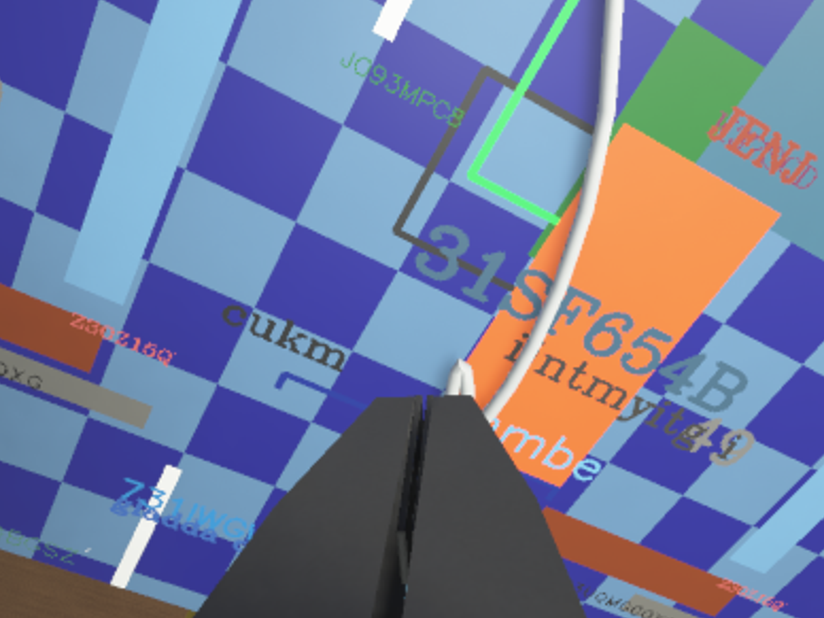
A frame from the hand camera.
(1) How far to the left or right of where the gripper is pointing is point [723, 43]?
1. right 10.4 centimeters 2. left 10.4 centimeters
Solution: 1.
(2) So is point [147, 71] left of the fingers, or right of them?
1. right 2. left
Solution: 2.
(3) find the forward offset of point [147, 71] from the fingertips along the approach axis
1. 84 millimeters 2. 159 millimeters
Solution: 2.
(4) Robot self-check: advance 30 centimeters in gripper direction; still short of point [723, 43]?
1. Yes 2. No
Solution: 2.
